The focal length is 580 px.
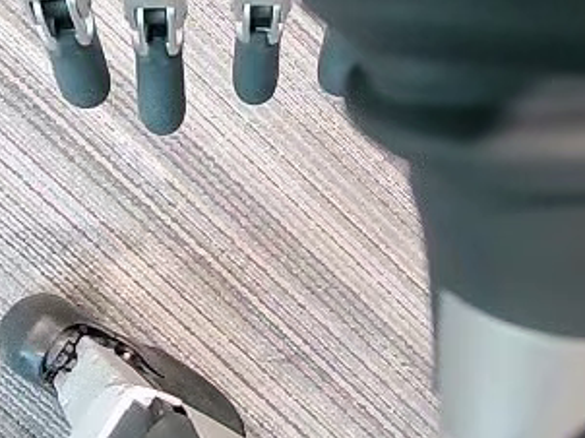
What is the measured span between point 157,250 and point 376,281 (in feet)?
0.600

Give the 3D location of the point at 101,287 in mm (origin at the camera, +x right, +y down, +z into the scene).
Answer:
(-142, 51, 419)

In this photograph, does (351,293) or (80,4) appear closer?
(80,4)

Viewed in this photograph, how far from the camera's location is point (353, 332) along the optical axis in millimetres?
484

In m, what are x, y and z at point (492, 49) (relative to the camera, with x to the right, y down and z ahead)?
(0.017, -0.015, 0.054)

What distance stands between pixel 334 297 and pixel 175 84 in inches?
13.47

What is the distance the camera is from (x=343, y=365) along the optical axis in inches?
18.74

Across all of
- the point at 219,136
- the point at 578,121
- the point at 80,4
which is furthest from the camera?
the point at 219,136

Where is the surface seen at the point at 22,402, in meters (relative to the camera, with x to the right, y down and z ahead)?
(-0.192, 0.130, 0.394)

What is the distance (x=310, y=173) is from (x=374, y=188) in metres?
0.059

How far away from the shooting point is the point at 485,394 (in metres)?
0.074

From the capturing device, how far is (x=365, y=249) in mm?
499

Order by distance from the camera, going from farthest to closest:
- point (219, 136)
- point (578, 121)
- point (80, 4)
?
point (219, 136) > point (80, 4) > point (578, 121)

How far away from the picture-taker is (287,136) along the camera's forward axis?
0.487m

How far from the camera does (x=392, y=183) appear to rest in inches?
20.39

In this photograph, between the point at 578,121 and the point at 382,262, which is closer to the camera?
the point at 578,121

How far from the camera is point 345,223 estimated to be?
1.626 ft

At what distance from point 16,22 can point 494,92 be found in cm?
45.6

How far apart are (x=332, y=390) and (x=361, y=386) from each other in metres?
0.025

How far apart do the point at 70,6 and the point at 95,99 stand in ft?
0.133

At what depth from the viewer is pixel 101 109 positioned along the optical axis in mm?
436

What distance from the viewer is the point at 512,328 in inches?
2.67

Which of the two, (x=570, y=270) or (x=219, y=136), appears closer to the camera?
(x=570, y=270)
